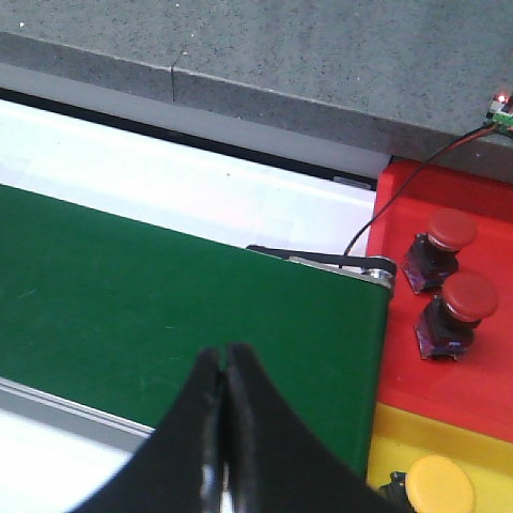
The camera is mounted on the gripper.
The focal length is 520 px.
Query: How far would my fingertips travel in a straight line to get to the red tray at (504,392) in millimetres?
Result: about 368mm
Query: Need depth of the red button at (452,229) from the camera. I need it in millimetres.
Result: about 407mm
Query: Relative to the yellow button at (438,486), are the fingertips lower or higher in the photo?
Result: higher
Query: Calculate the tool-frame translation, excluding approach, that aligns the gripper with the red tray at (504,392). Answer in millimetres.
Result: right: 212mm and down: 177mm
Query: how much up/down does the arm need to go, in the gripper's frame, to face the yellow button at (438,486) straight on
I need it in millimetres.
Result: down: 157mm
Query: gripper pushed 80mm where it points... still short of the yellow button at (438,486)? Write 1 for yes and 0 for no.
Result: 1
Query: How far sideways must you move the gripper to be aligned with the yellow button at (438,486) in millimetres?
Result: right: 116mm
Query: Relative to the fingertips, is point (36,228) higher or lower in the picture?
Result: higher
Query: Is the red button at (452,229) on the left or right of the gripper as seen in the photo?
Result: right
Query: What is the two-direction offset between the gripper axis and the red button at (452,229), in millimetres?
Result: right: 174mm and down: 61mm
